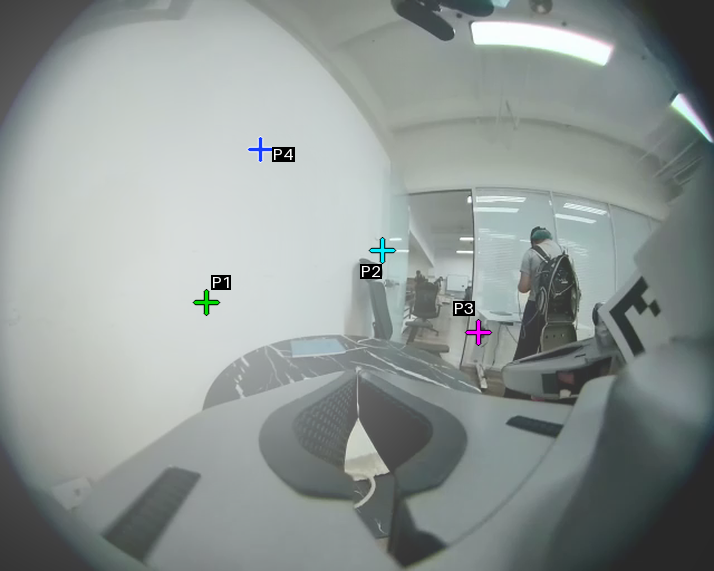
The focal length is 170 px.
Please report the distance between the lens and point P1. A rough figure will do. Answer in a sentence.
The depth of point P1 is 44 cm.

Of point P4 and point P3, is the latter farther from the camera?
yes

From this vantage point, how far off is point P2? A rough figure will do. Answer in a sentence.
Measured from the camera, point P2 is 167 cm away.

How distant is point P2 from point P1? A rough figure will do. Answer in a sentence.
The straight-line distance between point P1 and point P2 is 150 cm.

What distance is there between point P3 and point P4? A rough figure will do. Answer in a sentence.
The actual distance between point P3 and point P4 is close to 241 cm.

